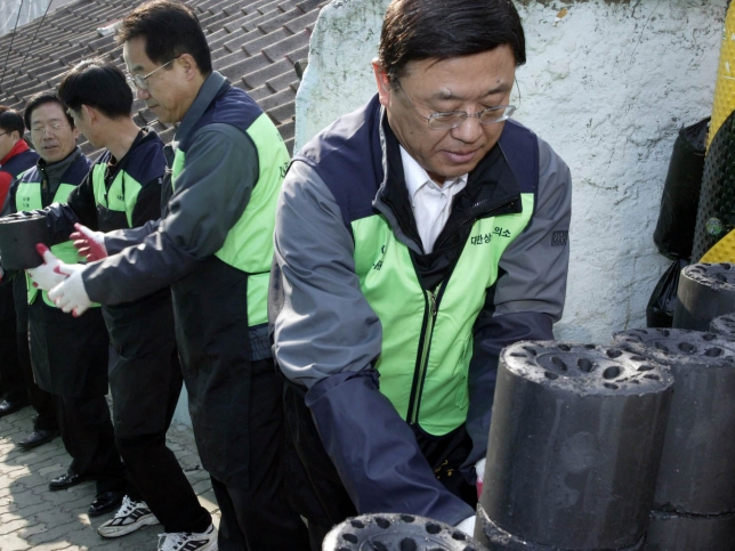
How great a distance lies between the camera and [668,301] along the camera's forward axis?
3.53m

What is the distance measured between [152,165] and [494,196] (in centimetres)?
239

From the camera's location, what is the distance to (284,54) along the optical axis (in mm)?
6641

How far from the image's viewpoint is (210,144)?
10.4 ft

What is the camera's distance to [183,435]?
5.65 meters

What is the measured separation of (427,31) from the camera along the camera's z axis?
1.75 metres

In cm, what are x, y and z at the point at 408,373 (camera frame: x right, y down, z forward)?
(9, 23, 209)

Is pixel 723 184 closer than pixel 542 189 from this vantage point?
No

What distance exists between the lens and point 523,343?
59.4 inches

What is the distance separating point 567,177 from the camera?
7.06 ft

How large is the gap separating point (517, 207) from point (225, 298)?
1.52 metres

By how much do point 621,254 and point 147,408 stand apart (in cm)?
228

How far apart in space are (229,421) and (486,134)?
1.79m

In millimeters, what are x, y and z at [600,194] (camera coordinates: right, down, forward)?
(1046, -364, 4080)

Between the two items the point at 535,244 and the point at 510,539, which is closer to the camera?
the point at 510,539

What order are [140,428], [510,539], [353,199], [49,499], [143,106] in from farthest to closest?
[143,106], [49,499], [140,428], [353,199], [510,539]

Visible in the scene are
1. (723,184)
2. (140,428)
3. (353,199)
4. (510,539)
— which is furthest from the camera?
(140,428)

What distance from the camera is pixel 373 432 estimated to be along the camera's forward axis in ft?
5.61

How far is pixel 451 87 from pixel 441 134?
11 cm

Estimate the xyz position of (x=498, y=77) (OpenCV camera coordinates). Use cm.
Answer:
(26, -40, 183)

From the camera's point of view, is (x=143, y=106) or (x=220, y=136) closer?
(x=220, y=136)

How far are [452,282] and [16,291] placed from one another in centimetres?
429

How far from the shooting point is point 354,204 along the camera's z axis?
6.35 ft
